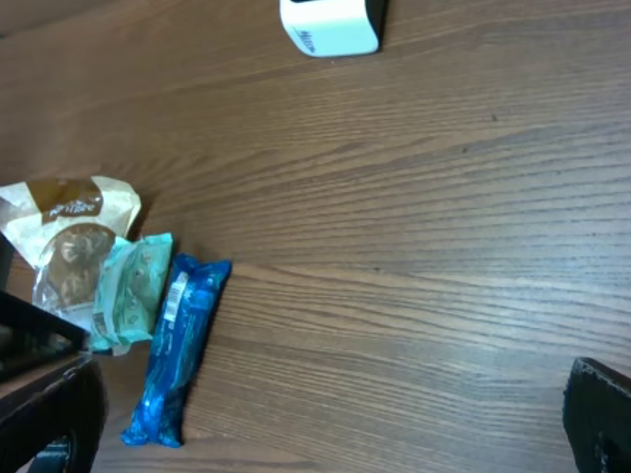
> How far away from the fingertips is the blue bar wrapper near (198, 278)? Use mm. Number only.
396
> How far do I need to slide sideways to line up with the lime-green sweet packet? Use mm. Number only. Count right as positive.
-209
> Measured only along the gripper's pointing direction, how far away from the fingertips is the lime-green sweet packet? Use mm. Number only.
348
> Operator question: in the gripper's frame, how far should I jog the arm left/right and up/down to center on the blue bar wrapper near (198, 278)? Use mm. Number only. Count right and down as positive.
-134, 186
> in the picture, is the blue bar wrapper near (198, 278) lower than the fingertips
no
